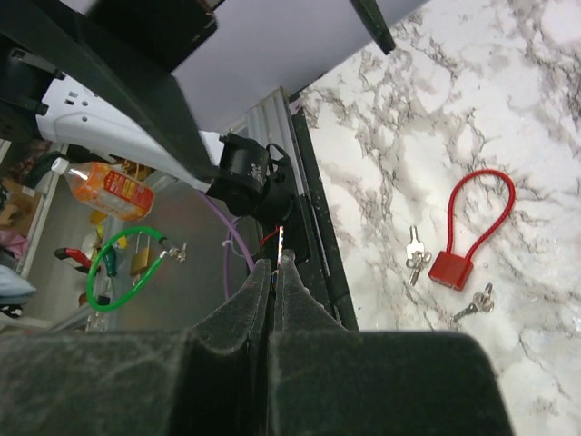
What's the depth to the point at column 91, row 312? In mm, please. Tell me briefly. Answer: The z-distance from the camera to the point at column 91, row 312 is 756 millimetres.
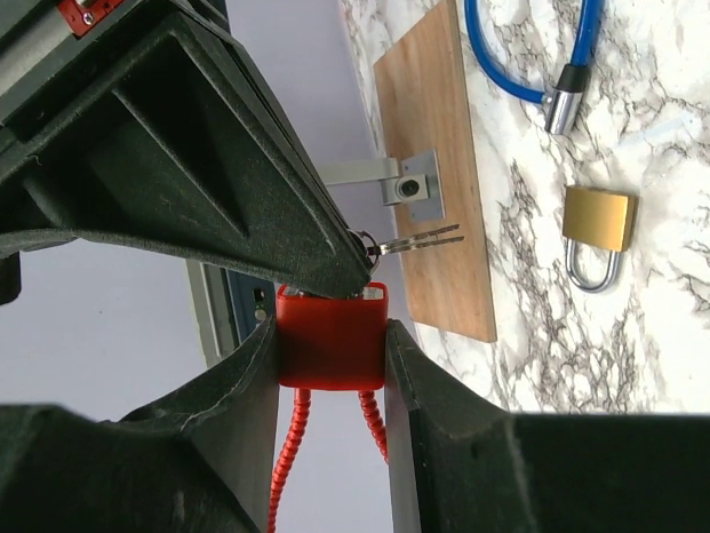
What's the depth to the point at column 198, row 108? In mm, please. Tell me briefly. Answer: The z-distance from the camera to the point at column 198, row 108 is 116 millimetres.
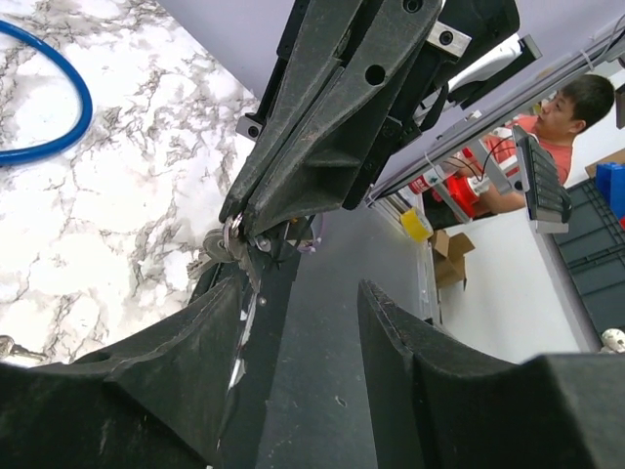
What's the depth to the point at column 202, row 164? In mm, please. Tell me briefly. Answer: The z-distance from the camera to the point at column 202, row 164 is 597 millimetres.
